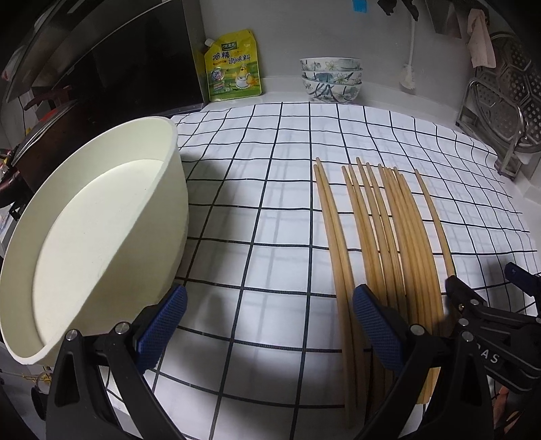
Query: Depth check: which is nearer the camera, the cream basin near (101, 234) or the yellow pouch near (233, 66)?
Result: The cream basin.
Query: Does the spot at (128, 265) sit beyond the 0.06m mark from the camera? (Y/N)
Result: Y.
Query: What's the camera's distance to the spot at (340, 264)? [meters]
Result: 0.147m.
